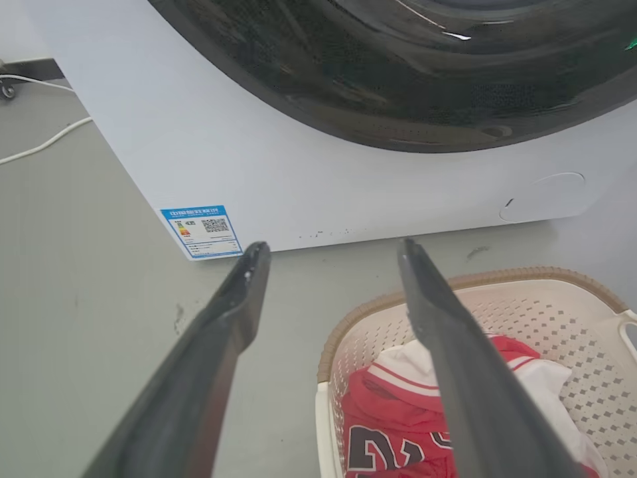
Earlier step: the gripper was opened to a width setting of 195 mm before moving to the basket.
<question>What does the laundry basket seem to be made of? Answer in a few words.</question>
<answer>Beige plastic</answer>
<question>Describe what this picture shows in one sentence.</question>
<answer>Two dark gripper fingers reach over a gray floor toward a light plastic basket holding red and white clothing, in front of a white appliance with a large dark round door.</answer>
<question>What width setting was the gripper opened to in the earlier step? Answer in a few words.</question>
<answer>195 mm</answer>
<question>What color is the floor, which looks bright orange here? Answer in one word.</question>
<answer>Gray</answer>
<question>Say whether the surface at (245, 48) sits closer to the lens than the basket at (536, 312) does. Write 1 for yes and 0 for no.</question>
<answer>1</answer>
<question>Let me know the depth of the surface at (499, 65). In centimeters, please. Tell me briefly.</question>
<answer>25.4 centimetres, roughly.</answer>
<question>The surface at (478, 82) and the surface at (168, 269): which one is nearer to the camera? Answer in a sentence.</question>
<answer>It's the surface at (478, 82).</answer>
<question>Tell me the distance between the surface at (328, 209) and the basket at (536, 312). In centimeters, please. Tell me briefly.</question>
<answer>Close to 27.5 centimetres.</answer>
